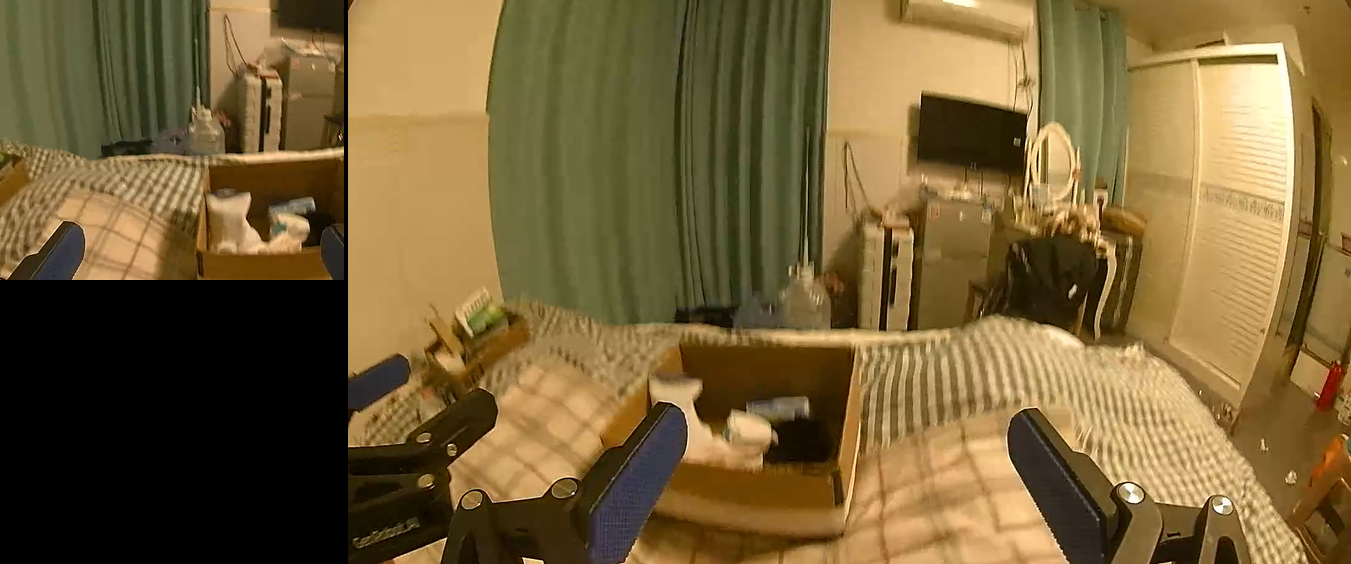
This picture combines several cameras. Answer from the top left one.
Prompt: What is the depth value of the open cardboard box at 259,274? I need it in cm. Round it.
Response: About 26 cm.

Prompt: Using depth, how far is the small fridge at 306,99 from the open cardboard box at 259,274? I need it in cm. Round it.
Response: Looks like 192 cm.

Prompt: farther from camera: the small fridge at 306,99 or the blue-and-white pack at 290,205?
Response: Probably the small fridge.

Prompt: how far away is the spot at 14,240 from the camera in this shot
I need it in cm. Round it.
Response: It's roughly 36 cm from the lens.

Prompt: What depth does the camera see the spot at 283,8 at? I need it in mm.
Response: Somewhere near 2008 mm.

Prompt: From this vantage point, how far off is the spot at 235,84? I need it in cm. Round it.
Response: The spot at 235,84 sits about 229 cm away.

